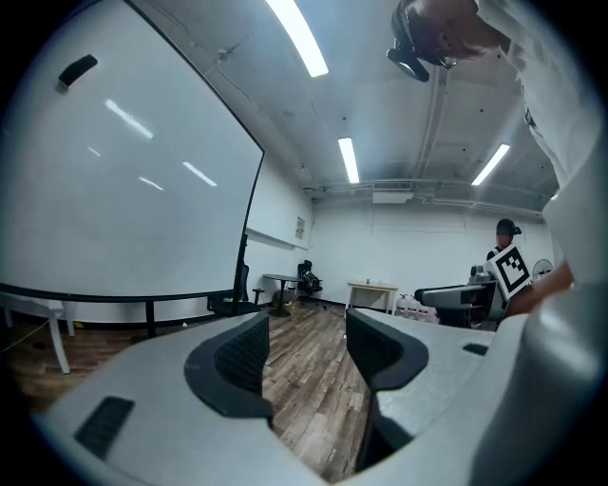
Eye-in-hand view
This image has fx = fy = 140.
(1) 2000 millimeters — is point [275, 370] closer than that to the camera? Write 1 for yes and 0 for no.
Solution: 1
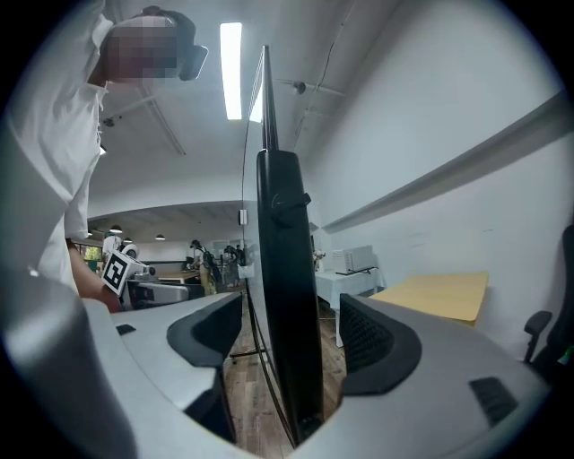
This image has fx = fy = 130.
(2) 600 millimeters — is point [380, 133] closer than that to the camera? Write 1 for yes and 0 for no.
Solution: 0
